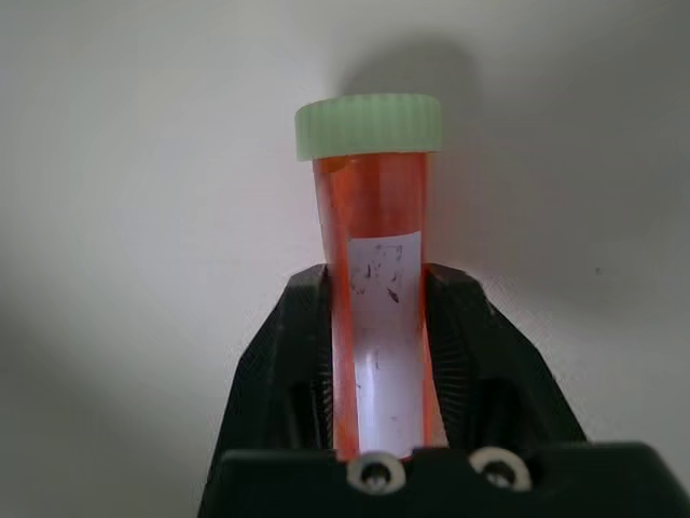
Input: How long would a straight line from the red tube at x=377, y=314 to the spot at x=322, y=433 be? I need it in inches.
Output: 1.2 inches
Input: At what distance from the camera does the red tube at x=377, y=314 appear? I need it in inches.
Output: 3.7 inches
Input: Along the viewing direction, how far away is the spot at x=285, y=359? I need it in inches.
Output: 2.7 inches
